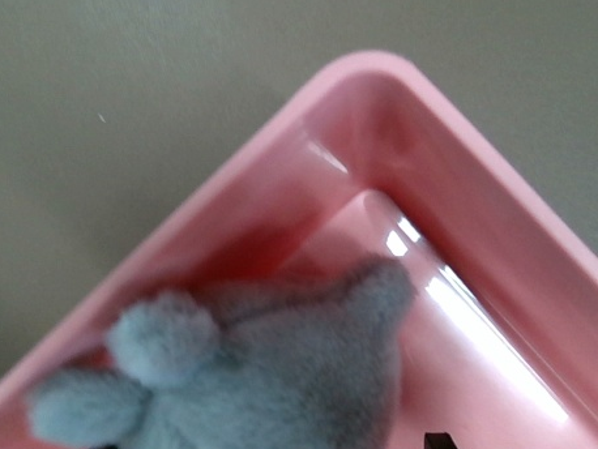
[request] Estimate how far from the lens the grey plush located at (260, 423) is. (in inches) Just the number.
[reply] 4.9
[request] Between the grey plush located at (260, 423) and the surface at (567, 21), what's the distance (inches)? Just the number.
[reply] 7.2
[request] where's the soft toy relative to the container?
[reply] The grey soft toy is in the pink bin.
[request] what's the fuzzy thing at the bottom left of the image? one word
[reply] plush
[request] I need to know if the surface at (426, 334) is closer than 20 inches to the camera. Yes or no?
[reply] yes
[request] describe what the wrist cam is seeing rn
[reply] A close, slightly blurry view of one corner of a glossy pink plastic bin on a plain grey surface. A fuzzy grey plush toy is lying inside it, cut off by the bottom of the frame. Bright light reflects off the bin's floor on the right.
